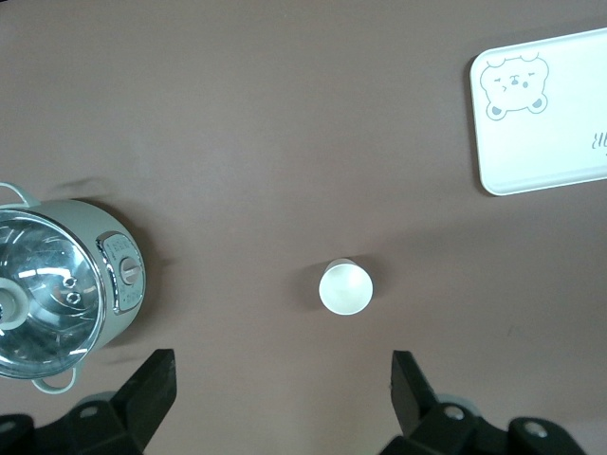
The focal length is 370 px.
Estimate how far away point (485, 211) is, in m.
0.591
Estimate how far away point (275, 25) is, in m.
0.560
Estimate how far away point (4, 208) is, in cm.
48.4
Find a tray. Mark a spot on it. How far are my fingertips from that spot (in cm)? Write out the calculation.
Where the fingertips would meet: pixel (283, 370), depth ≈ 16.4 cm
Tray: pixel (538, 90), depth ≈ 55.8 cm
Ahead = object depth − fingertip depth = 55.8 − 16.4 = 39.4 cm
Right of the fingertips ≈ 36.6 cm
Down from the fingertips ≈ -27.9 cm
Total distance = √(ahead² + right² + down²) = √(39.4² + 36.6² + (-27.9)²) = 60.6 cm
